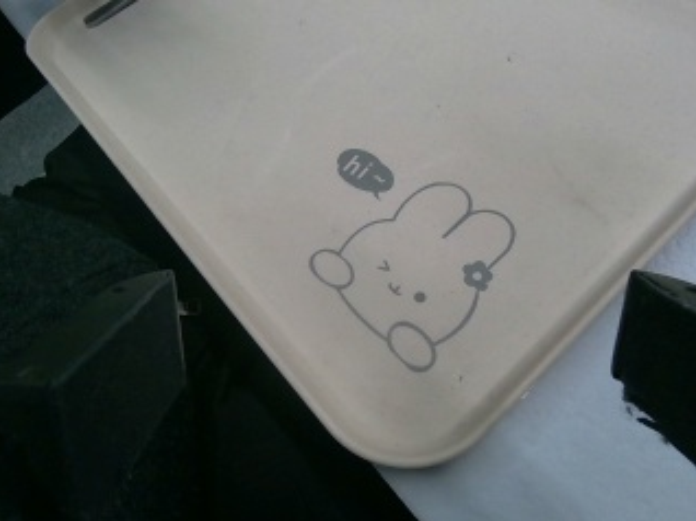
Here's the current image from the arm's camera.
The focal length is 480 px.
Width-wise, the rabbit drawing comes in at 67 mm.
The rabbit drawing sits 192 mm from the camera.
